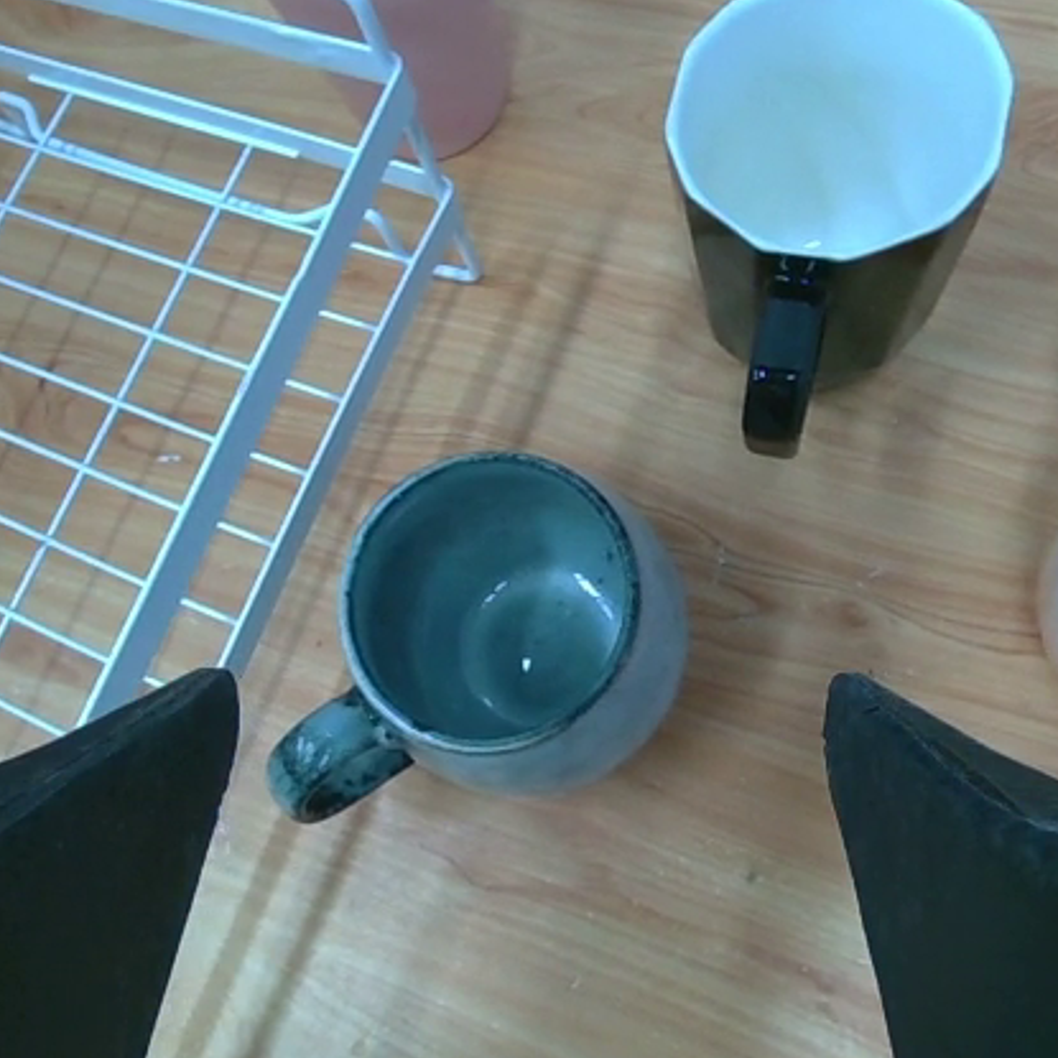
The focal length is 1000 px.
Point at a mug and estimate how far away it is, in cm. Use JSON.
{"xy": [840, 105], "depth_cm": 28.6}
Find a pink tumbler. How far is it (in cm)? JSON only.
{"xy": [437, 8], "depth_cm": 32.0}
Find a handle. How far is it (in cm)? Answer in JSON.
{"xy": [340, 753], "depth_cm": 26.2}
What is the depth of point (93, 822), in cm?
10.5
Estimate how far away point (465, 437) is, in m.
0.362
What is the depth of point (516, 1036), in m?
0.309
